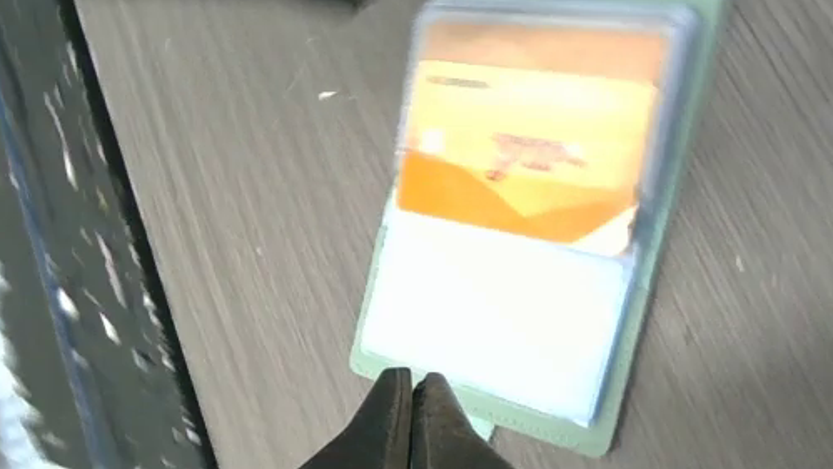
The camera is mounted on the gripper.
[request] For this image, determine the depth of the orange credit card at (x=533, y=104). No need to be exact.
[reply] 24 centimeters
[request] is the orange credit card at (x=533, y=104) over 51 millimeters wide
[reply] yes
